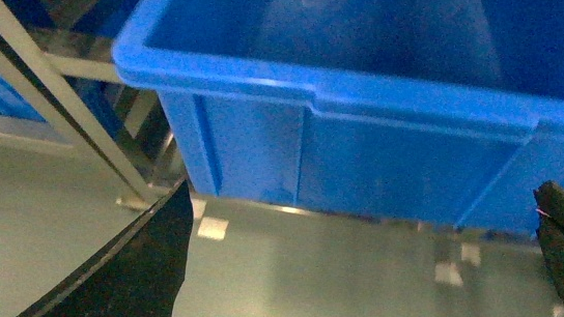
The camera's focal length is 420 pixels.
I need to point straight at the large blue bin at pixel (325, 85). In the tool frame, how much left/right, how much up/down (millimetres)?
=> 6 mm left and 34 mm down
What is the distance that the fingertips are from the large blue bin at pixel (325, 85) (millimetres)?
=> approximately 136 mm
